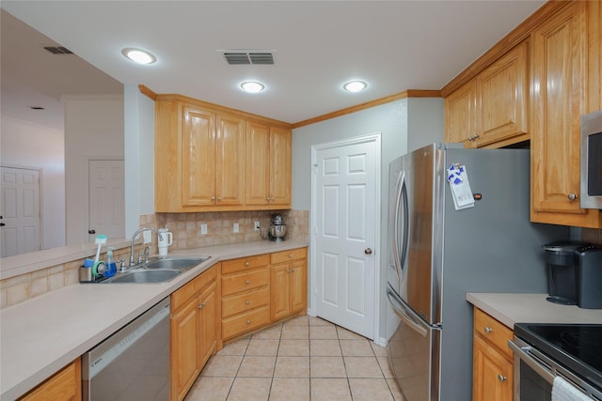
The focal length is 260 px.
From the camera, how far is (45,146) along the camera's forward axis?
16.6 ft

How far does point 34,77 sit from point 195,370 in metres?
3.43

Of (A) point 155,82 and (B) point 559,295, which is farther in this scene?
(A) point 155,82

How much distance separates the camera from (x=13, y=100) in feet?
11.6

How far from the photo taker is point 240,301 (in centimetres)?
264

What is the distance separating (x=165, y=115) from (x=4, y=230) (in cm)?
414

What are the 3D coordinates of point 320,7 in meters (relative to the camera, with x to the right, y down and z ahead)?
(0.10, -0.98, 1.34)

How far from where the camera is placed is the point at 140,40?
163 cm

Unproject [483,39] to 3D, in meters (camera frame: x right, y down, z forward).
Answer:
(1.11, -0.98, 1.61)

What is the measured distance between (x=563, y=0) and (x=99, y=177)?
15.0 ft

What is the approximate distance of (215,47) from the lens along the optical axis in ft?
5.60

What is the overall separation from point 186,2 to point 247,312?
2.55 meters

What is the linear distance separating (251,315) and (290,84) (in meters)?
2.27

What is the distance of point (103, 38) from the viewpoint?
1607mm

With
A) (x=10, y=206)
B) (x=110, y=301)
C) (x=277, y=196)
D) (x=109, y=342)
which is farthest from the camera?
(x=10, y=206)

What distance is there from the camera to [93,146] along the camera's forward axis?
3488mm

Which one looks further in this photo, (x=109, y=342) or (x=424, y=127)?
(x=424, y=127)

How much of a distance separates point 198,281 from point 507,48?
2607 millimetres

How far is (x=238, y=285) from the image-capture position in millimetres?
2625

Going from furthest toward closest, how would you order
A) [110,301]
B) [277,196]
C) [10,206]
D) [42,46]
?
[10,206] > [277,196] > [42,46] > [110,301]

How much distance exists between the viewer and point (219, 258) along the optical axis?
2.47 m

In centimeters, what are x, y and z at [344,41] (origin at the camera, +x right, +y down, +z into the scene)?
(27, -98, 163)

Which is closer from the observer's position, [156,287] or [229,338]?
[156,287]
